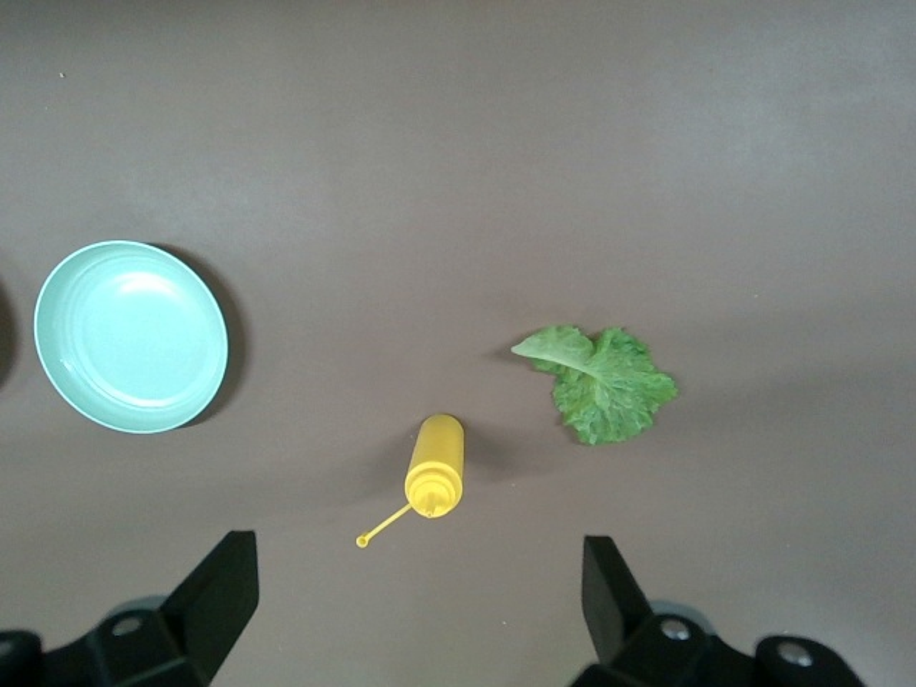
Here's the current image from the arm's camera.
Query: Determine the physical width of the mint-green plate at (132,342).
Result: 19.9 cm
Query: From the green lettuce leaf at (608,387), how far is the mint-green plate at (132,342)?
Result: 49.5 cm
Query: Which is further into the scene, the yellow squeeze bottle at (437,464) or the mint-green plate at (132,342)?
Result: the mint-green plate
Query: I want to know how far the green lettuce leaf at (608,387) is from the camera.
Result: 55.4 cm
